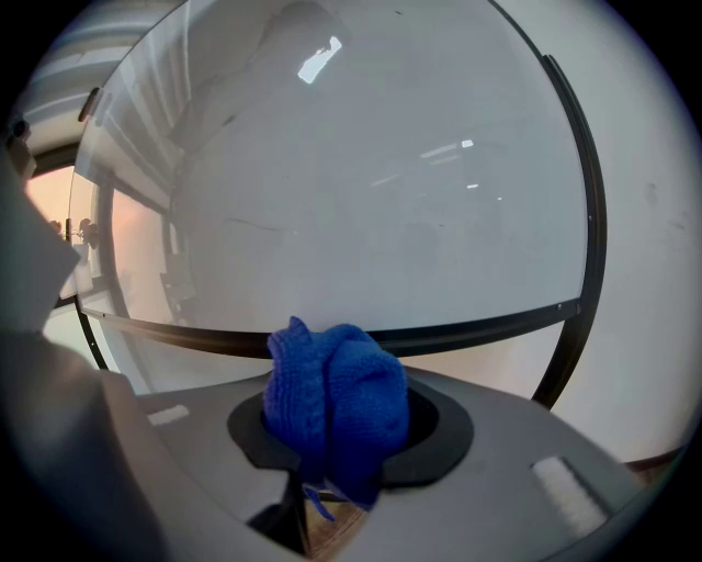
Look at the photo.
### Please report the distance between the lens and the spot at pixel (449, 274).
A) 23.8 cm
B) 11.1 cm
B) 11.1 cm

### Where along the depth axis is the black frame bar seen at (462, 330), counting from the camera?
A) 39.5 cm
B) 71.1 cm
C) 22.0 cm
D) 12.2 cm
D) 12.2 cm

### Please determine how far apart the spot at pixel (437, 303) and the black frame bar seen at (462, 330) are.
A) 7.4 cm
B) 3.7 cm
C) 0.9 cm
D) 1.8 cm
B) 3.7 cm

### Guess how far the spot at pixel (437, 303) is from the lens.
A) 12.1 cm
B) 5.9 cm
A) 12.1 cm

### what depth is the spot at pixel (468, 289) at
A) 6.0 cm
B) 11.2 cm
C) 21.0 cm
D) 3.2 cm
B) 11.2 cm

